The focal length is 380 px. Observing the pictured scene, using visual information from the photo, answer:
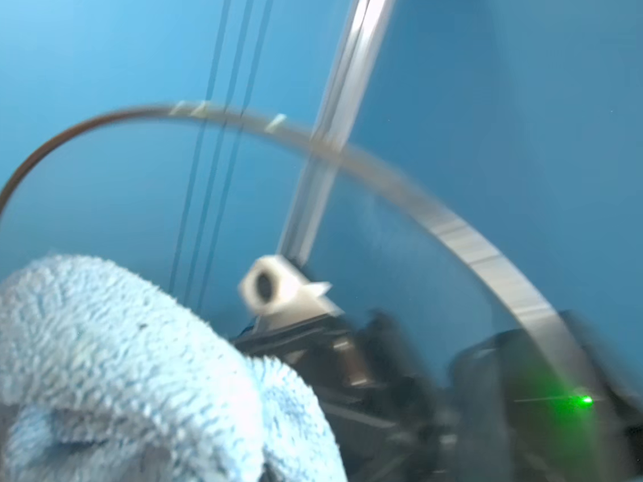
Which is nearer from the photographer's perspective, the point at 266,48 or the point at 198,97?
the point at 198,97

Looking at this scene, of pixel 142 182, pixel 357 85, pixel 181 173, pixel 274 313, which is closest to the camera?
pixel 274 313

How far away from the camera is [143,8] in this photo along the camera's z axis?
1.243ft

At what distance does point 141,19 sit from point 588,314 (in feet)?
2.052

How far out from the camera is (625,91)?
0.531 meters

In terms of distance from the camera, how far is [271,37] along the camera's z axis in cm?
54.4

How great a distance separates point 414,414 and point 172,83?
1.398 feet

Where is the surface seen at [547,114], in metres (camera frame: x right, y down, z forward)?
(0.271, -0.150, 0.568)

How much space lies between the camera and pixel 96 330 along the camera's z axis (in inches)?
2.48

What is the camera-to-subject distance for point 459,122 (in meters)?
0.623

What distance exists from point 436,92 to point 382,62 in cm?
10.5

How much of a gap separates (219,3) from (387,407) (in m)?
0.466

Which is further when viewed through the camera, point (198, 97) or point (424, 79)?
point (424, 79)

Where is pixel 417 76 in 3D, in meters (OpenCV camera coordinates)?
(0.138, -0.239, 0.646)

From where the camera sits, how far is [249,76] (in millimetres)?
541

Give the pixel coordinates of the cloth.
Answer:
(105, 377)

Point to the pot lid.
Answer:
[470,249]

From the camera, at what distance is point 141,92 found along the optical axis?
1.357 ft

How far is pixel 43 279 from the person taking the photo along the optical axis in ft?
0.214
